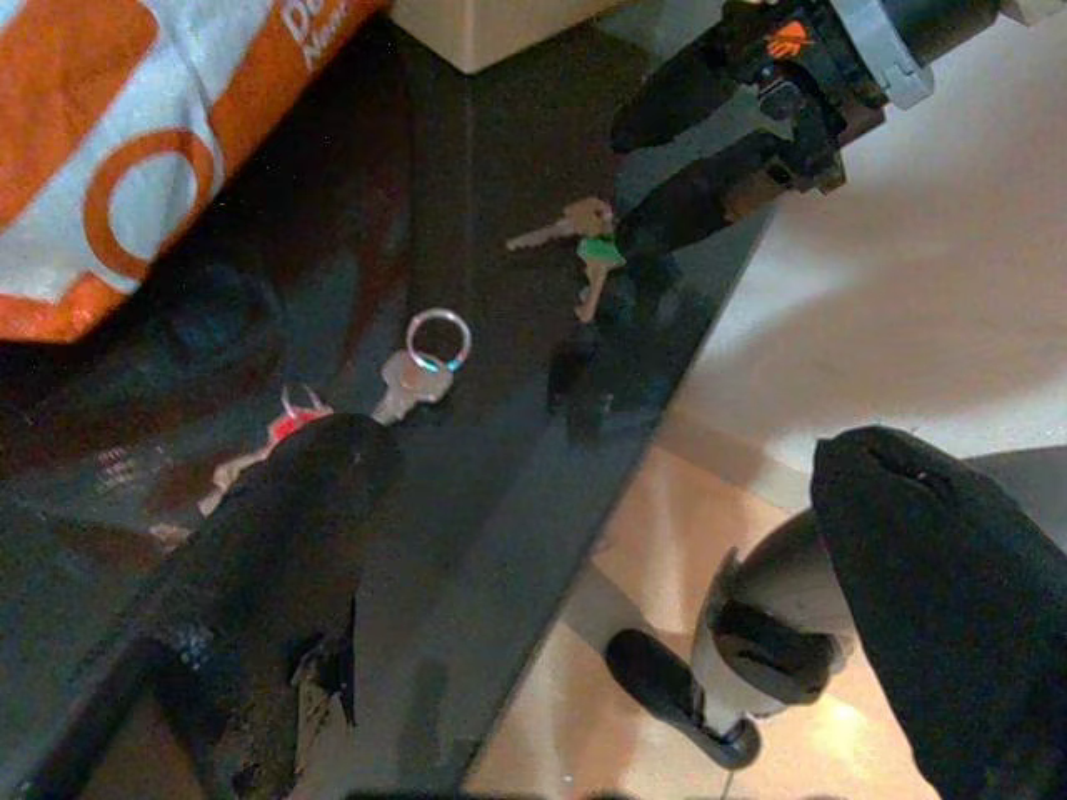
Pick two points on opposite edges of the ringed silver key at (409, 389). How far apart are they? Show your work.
Real span ≈ 2.1 cm
Edge pixels: (387, 385), (442, 397)
Span in pixels = √((442 - 387)² + (397 - 385)²) = 56 px
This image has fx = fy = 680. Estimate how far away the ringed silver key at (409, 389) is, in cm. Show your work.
Depth = focal length · real span / span in pixels = 680 · 2.1 / 56 = 25.5 cm
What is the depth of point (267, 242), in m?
0.27
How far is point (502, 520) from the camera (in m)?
0.23
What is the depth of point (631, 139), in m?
0.27
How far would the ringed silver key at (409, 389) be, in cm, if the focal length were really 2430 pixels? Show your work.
Depth = focal length · real span / span in pixels = 2430 · 2.1 / 56 = 91.1 cm
